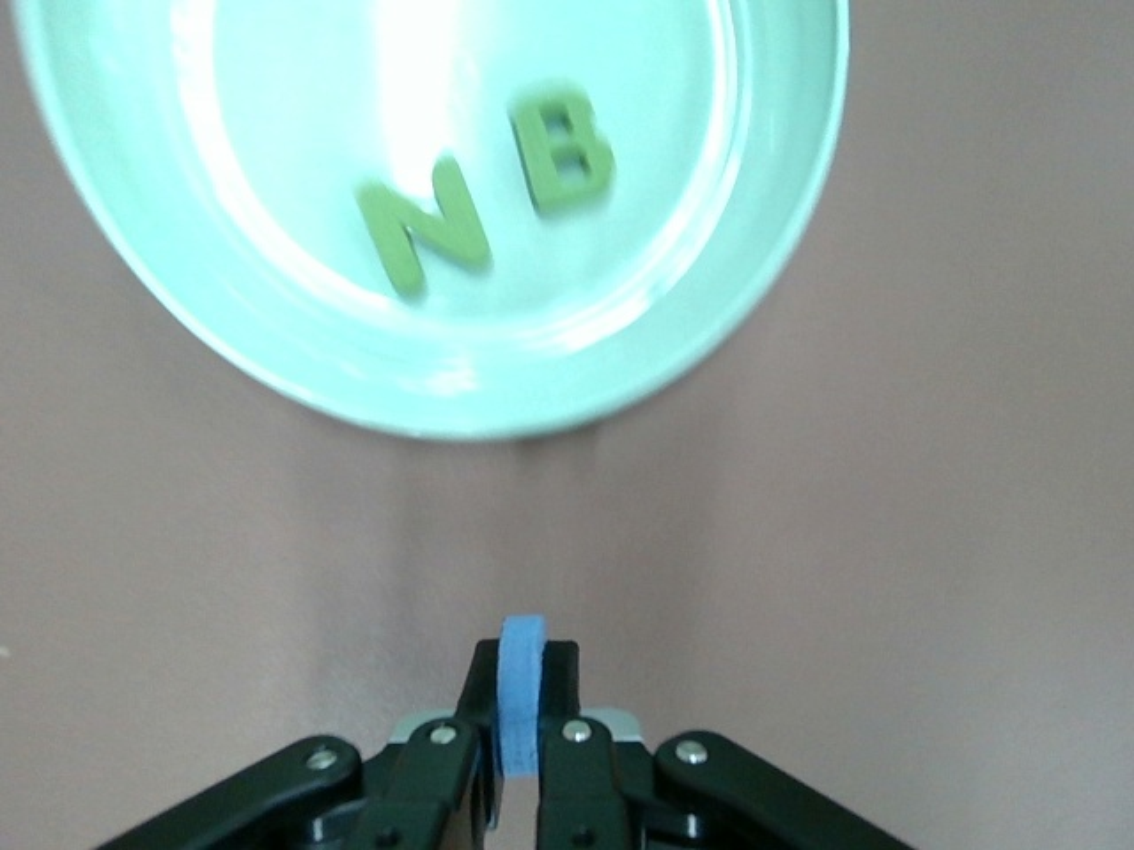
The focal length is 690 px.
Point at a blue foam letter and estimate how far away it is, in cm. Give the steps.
Position in the image: (523, 680)
Opposite edges: (513, 778), (522, 616)
Apparent size = sqrt((522 - 513)^2 + (778 - 616)^2) = 162 px
Actual size ≈ 3.4 cm
Depth = focal length * actual size / apparent size = 690 * 3.4 / 162 = 14.5 cm
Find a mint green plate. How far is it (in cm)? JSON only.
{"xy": [268, 107], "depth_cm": 18.4}
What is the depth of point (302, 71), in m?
0.183
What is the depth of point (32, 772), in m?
0.212
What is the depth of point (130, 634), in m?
0.207
